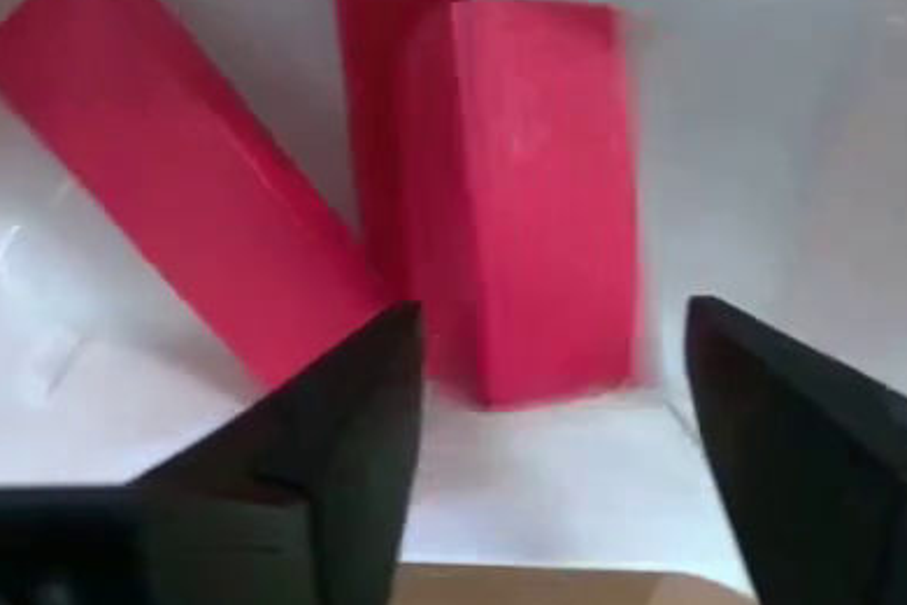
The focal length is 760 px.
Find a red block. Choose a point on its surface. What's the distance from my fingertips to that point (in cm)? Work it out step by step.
Where the fingertips would meet: at (565, 327), depth ≈ 10.9 cm
Red block: at (91, 59), depth ≈ 12.9 cm
Ahead = object depth − fingertip depth = 12.9 − 10.9 = 2.0 cm
Right of the fingertips ≈ -8.0 cm
Down from the fingertips ≈ -4.2 cm
Distance = √(ahead² + right² + down²) = √(2.0² + (-8.0)² + (-4.2)²) = 9.3 cm
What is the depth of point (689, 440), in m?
0.20
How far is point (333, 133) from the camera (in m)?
0.16
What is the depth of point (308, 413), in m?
0.07
